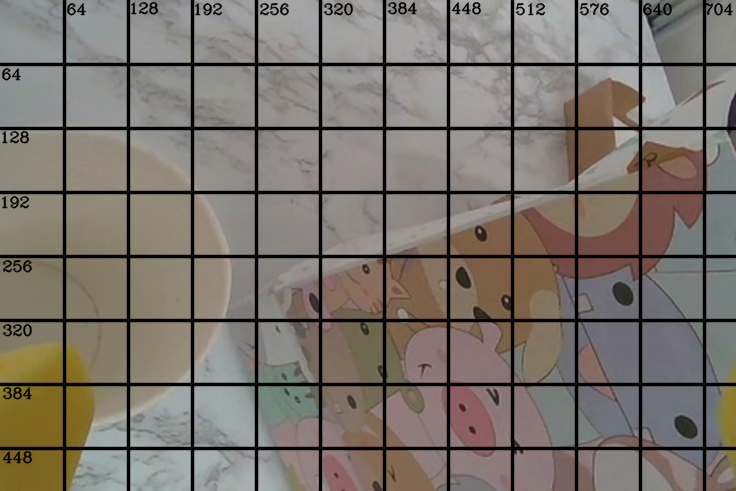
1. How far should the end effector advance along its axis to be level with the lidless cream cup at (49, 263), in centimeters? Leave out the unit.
14.3
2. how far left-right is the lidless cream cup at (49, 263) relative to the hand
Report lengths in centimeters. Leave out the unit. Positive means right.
-15.2
